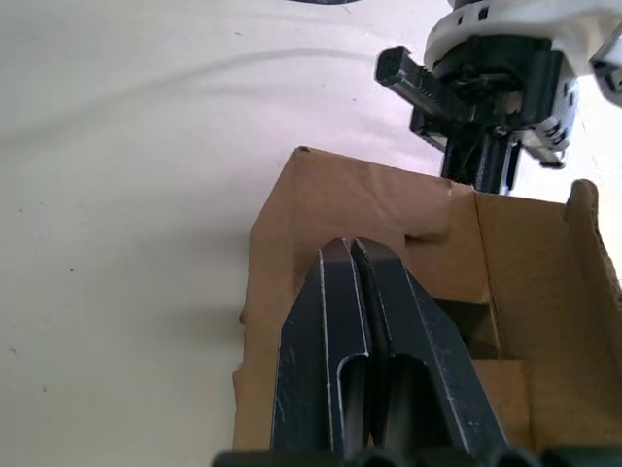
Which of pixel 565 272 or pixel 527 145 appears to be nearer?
pixel 565 272

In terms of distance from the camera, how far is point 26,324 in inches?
4.62

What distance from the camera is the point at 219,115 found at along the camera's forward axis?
0.166 meters

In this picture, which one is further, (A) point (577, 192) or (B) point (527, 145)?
(B) point (527, 145)

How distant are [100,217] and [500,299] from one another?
136mm

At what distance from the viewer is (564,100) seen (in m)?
0.136

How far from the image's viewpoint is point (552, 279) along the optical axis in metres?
0.101

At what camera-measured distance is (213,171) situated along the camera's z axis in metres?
0.156

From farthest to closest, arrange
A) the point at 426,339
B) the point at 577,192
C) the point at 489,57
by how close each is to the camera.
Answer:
the point at 489,57, the point at 577,192, the point at 426,339

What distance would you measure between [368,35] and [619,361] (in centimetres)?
19.9

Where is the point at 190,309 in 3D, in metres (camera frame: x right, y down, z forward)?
(-0.043, 0.028, 0.135)

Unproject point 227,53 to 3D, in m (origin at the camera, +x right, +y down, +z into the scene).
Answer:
(-0.039, -0.084, 0.178)

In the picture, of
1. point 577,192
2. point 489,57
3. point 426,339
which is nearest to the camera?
point 426,339

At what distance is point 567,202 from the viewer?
3.91 inches

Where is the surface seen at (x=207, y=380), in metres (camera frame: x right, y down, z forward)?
(-0.036, 0.051, 0.129)

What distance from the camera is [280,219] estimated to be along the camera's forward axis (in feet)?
0.375

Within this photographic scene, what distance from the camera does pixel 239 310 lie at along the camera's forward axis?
0.141 m

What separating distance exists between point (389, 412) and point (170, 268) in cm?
9.9

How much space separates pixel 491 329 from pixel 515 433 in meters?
0.029

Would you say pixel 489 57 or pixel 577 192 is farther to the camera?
pixel 489 57

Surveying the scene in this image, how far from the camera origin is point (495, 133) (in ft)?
0.483

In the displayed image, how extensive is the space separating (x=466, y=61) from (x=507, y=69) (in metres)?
0.015

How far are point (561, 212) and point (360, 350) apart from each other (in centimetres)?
7.6
